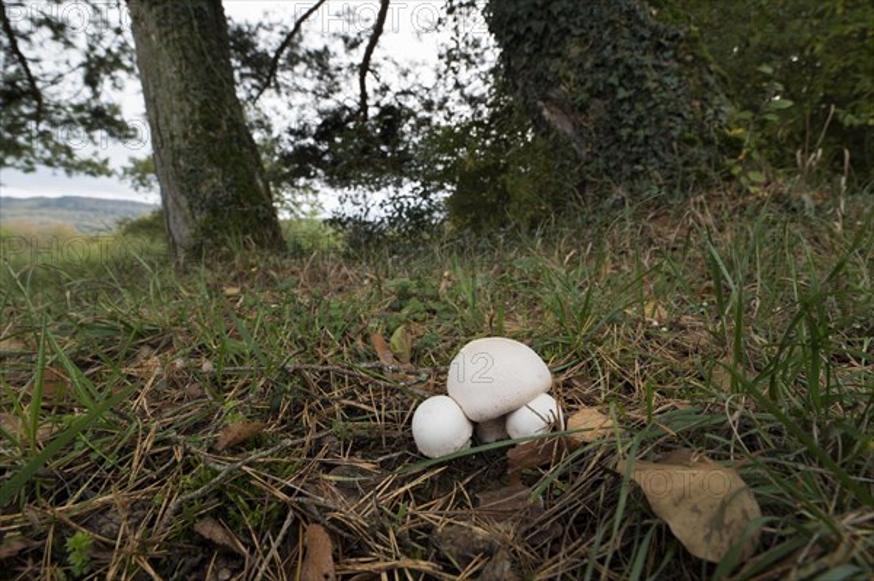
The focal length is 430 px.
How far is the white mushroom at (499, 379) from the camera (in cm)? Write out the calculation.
Opposite edges: (446, 379), (551, 379)
Real size: about 6.6 cm
Size in pixels = 551 - 446 = 105 px
Depth = focal length * real size / size in pixels = 430 * 6.6 / 105 = 27.0 cm
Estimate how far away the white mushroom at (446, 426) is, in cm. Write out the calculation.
Opposite edges: (441, 394), (441, 457)
Real size: about 3.8 cm
Size in pixels = 457 - 394 = 63 px
Depth = focal length * real size / size in pixels = 430 * 3.8 / 63 = 25.9 cm
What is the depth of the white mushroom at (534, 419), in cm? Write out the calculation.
Opposite edges: (505, 424), (562, 410)
Real size: about 3.6 cm
Size in pixels = sqrt((562 - 505)^2 + (424 - 410)^2) = 59 px
Depth = focal length * real size / size in pixels = 430 * 3.6 / 59 = 26.2 cm
